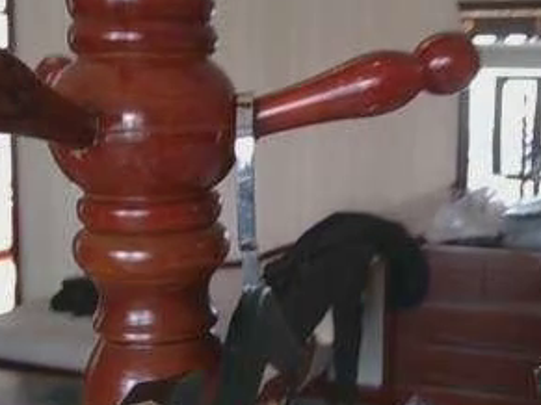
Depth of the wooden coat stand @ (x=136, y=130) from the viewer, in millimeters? 320
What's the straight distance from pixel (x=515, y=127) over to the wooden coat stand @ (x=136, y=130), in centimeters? 307.4
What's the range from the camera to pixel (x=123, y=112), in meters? 0.320
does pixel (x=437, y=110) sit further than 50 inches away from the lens yes
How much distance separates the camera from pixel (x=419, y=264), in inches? 112.9
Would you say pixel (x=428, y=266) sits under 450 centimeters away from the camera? yes
